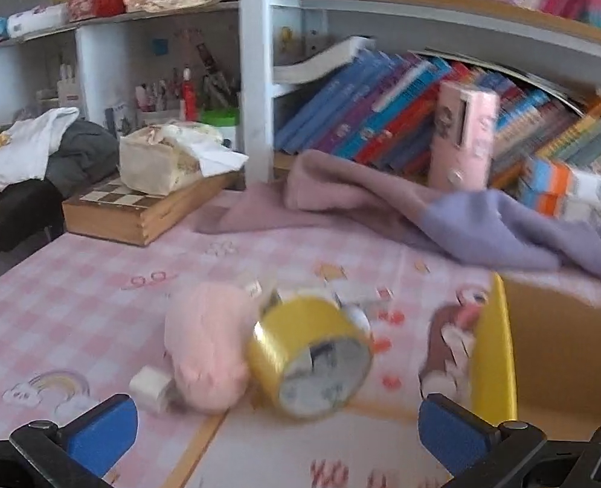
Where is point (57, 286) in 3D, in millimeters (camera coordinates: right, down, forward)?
(-281, 45, 469)

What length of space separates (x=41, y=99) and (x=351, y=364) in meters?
1.14

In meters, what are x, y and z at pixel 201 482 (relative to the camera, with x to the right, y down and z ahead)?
(-0.066, 0.159, 0.269)

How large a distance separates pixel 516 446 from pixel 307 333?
21.8 cm

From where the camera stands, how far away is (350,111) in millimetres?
700

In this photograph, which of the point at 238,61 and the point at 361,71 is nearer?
the point at 361,71

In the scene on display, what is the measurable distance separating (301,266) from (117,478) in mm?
316

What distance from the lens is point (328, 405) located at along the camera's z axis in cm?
32.9

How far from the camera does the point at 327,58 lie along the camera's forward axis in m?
0.63

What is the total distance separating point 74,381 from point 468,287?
1.389 feet

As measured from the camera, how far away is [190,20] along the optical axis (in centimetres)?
92.7

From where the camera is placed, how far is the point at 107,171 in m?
0.73

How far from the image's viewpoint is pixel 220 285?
355 millimetres

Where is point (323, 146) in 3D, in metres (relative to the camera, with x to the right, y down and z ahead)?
(0.038, -0.162, 0.736)

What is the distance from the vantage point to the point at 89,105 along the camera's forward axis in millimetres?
840

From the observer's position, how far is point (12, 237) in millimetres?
626

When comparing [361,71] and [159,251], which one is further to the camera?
[361,71]

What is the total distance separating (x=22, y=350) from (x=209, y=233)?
0.947 feet

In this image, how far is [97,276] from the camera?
0.49 m

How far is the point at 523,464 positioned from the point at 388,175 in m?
0.52

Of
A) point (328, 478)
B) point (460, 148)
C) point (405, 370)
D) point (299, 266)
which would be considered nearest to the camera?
point (328, 478)

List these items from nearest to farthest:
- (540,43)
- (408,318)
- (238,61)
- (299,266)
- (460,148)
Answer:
1. (408,318)
2. (299,266)
3. (460,148)
4. (540,43)
5. (238,61)
